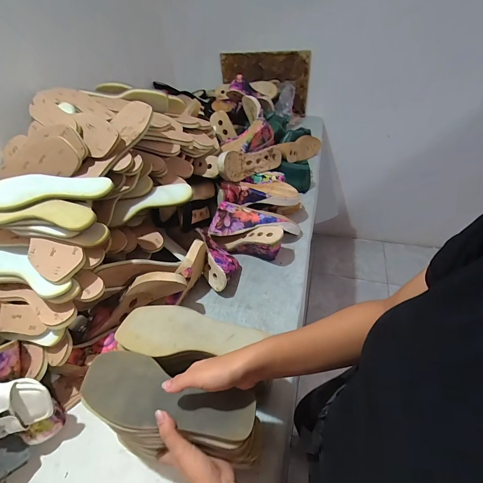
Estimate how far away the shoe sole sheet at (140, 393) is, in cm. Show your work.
Opposite edges: (84, 377), (251, 432)
True size ~ 23.1 cm
Apparent size = sqrt((251 - 84)**2 + (432 - 377)**2) = 176 px
Focal length ~ 280 px
Distance = focal length * true size / apparent size = 280 * 23.1 / 176 = 36.8 cm
